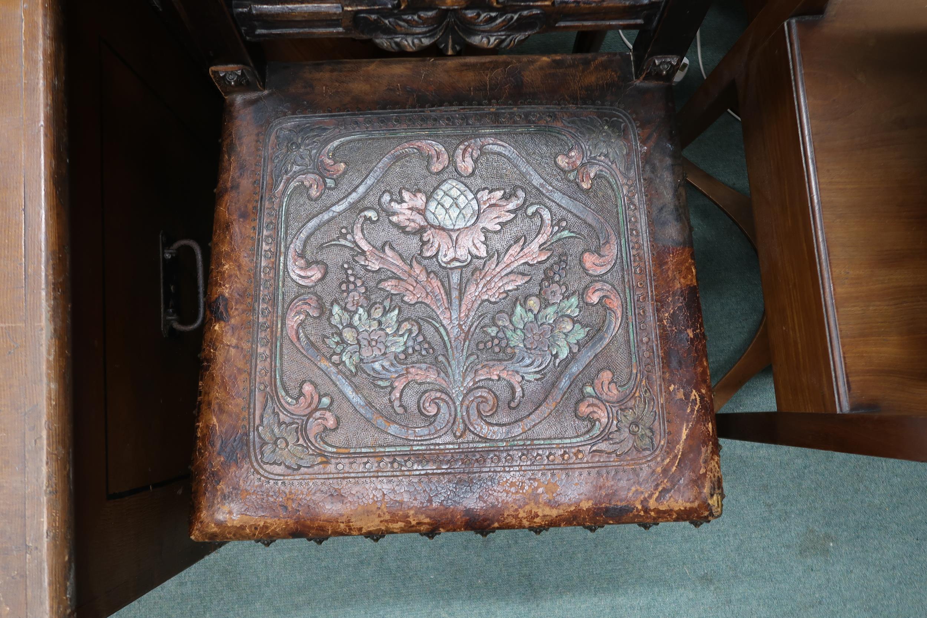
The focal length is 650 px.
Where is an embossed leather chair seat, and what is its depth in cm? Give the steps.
Location: (451, 306)
Opposite edges: (207, 357), (689, 254)
Size in pixels = sqrt((689 - 207)^2 + (357 - 254)^2) = 493 px
Actual size ≈ 46.4 cm
Distance = focal length * actual size / size in pixels = 650 * 46.4 / 493 = 61.2 cm
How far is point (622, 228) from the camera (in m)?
0.625
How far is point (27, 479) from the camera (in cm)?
47.5
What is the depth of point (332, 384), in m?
0.603
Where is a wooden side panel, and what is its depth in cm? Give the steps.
Location: (790, 233)
Opposite edges: (773, 35), (809, 410)
Size in pixels = sqrt((809 - 773)^2 + (410 - 35)^2) = 377 px
Actual size ≈ 34.8 cm
Distance = focal length * actual size / size in pixels = 650 * 34.8 / 377 = 60.0 cm
